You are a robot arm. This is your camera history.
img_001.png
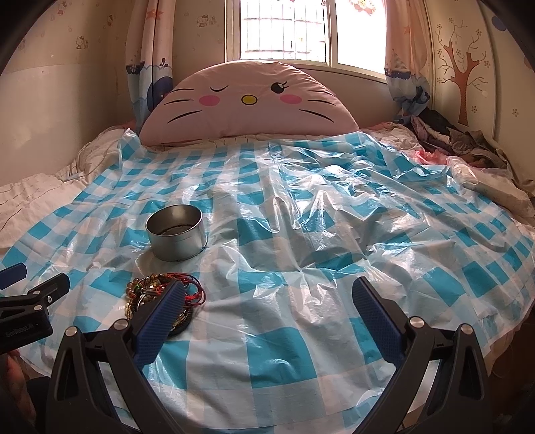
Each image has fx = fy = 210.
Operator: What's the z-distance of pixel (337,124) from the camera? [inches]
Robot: Looking through the camera, pixel (337,124) is about 35 inches away.
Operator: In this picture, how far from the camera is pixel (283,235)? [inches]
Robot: The range from the camera to pixel (283,235) is 13 inches.
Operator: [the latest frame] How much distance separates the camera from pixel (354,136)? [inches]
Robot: The range from the camera to pixel (354,136) is 29 inches.
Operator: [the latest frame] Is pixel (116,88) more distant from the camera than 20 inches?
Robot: yes
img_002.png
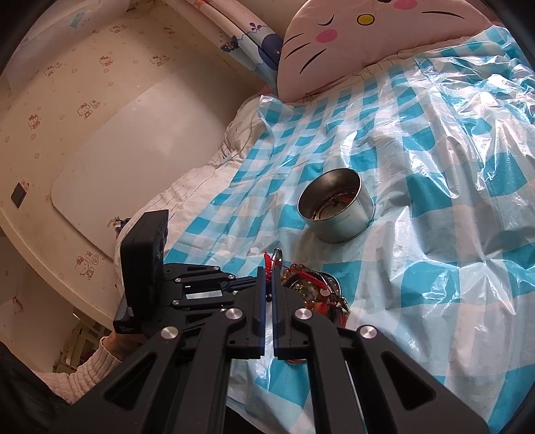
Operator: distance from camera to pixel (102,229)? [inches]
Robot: The depth at pixel (102,229) is 26 inches.
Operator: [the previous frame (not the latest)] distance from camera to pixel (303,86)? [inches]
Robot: Pixel (303,86) sits 34 inches from the camera.
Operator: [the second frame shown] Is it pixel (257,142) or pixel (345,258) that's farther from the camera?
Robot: Looking at pixel (257,142) and pixel (345,258), the one further back is pixel (257,142).
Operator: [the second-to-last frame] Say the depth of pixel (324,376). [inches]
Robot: Pixel (324,376) sits 5 inches from the camera.
